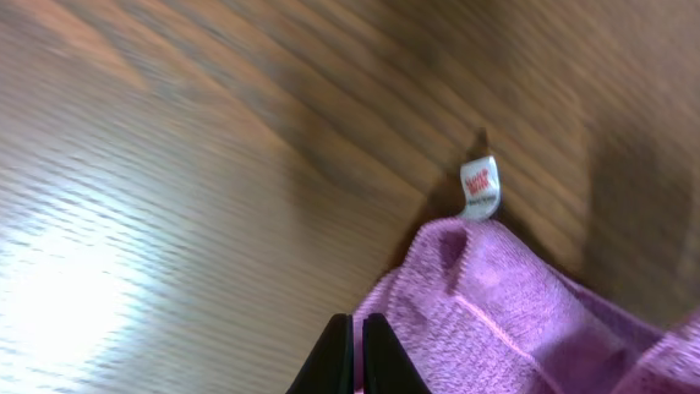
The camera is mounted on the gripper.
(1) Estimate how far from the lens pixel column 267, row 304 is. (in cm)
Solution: Approximately 18.2 centimetres.
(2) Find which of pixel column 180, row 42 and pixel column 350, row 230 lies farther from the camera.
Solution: Pixel column 350, row 230.
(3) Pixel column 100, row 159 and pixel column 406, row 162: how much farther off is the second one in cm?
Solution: Approximately 3.4 centimetres.
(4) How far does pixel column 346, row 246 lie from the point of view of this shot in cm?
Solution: Approximately 18.7 centimetres.
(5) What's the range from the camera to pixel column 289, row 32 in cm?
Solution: Approximately 16.3 centimetres.
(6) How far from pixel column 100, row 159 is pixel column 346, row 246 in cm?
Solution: Approximately 10.8 centimetres.
